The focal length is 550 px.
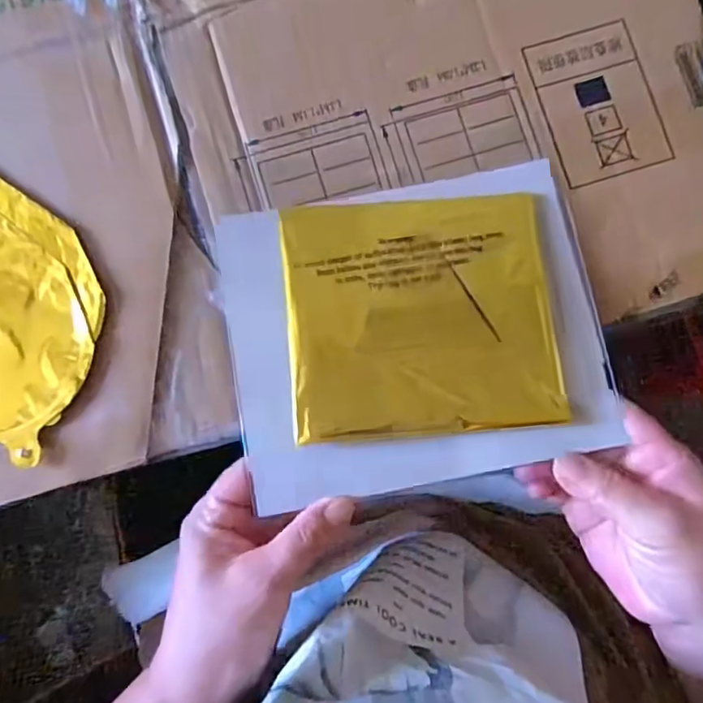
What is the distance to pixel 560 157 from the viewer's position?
31.9cm

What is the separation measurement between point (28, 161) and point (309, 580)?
1.007ft

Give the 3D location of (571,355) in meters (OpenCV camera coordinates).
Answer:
(0.116, 0.002, 0.291)

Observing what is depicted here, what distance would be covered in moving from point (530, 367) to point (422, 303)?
0.216ft

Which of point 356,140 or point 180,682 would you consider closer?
point 180,682

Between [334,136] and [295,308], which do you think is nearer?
[295,308]

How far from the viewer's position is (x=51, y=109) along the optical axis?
320mm

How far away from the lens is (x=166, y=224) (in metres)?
0.313

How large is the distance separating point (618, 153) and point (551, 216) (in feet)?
0.198

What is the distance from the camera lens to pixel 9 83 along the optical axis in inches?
12.74

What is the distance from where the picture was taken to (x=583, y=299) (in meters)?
0.299

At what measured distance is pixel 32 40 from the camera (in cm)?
33.0

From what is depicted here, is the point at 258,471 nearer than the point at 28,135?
Yes

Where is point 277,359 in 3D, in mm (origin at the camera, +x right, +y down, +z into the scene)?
(-38, 4, 285)

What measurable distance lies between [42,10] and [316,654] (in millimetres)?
387

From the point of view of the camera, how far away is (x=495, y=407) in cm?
28.8

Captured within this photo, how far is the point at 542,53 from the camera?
0.330 metres

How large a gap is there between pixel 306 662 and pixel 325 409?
113 mm

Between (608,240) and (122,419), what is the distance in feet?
0.948

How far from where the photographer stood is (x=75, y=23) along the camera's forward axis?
328 millimetres

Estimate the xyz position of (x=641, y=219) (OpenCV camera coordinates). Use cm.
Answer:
(16.6, -7.6, 31.6)
